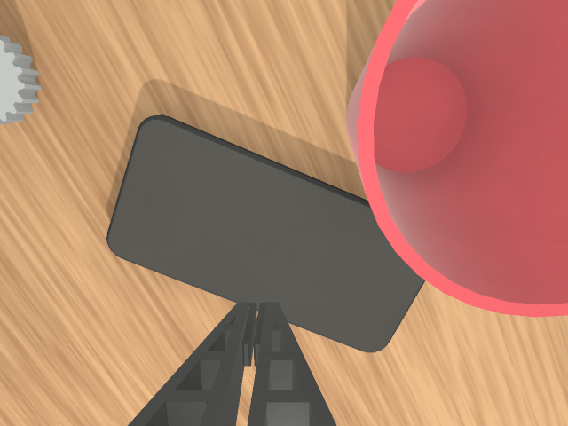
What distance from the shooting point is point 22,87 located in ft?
0.508

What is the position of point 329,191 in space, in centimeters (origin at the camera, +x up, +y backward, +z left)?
(1.0, -16.6, -2.1)

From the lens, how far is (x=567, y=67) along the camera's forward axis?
0.341 ft

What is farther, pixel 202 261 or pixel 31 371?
pixel 31 371

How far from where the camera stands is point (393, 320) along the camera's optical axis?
18.3 cm

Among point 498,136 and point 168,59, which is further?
point 168,59

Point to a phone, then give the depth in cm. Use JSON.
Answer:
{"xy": [259, 234], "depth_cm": 17.2}

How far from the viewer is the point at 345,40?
0.155 metres

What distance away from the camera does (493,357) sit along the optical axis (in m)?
0.196

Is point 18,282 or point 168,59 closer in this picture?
point 168,59

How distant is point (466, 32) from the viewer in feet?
0.396

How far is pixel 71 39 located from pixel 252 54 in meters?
0.082

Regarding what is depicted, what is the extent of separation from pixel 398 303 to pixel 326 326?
3.9cm

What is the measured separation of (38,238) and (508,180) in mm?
217

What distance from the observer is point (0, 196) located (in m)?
0.180

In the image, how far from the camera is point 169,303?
194 millimetres

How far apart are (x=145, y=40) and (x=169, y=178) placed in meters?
0.062

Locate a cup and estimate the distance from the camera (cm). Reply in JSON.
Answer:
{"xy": [471, 147], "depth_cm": 15.1}

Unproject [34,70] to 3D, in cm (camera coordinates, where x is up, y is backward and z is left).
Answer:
(6.4, -16.0, 11.3)
